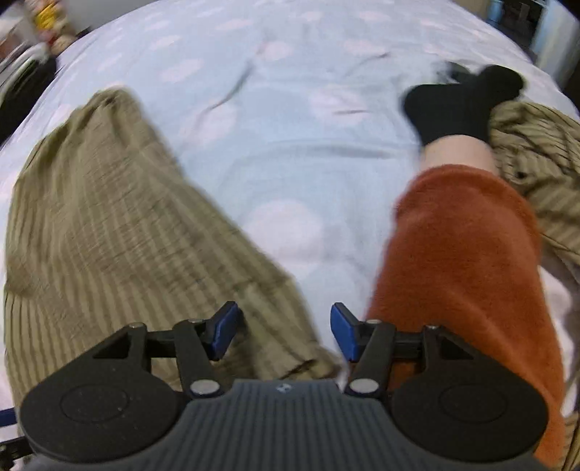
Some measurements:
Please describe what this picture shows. The picture shows a black two-jawed gripper above a light-coloured surface on which several cloth items are lying.
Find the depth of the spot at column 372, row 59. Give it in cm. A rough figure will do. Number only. 32
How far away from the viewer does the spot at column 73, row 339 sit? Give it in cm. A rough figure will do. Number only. 15
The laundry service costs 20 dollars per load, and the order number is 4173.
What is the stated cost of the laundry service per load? The laundry service costs 20 dollars per load.
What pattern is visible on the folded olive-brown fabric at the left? Thin stripes
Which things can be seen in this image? In view are a black gripper, a striped olive-brown cloth, a fuzzy rust-orange item, a black item, a crumpled brownish cloth and a pale spotted covering.
